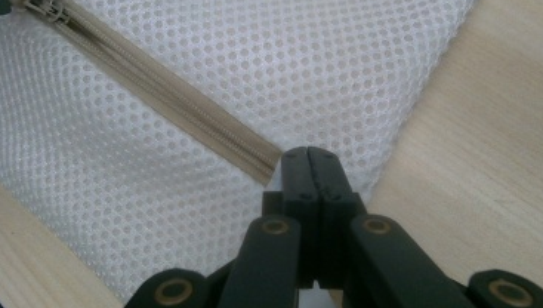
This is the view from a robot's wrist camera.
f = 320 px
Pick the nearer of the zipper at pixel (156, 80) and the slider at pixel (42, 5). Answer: the zipper
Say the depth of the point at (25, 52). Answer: 129 mm
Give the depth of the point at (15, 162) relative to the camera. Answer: 125 mm
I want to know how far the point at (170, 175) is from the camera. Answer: 99 mm
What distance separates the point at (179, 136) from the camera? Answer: 100 mm
